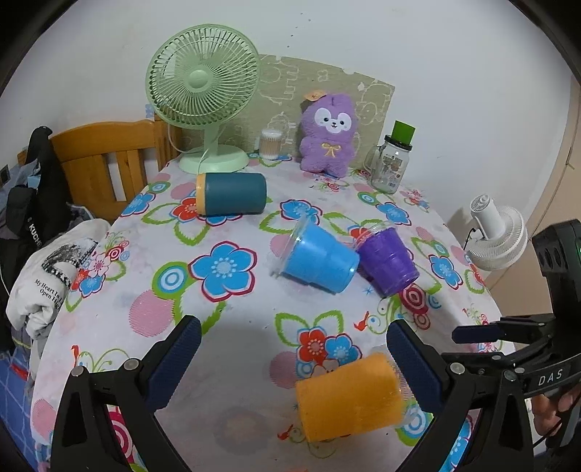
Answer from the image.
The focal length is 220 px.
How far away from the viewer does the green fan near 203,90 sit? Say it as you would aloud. Twenty-nine centimetres
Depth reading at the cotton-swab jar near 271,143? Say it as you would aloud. Fifty-two centimetres
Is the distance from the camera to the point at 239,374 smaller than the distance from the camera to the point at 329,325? Yep
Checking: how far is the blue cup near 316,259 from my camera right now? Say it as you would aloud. Twenty-three centimetres
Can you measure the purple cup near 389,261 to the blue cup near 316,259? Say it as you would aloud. Nine centimetres
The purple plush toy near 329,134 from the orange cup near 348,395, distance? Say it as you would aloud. Fifty-one centimetres
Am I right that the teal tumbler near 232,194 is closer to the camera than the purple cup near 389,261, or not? Nope
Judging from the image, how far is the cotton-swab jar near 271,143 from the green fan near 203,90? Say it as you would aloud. Twenty-six centimetres
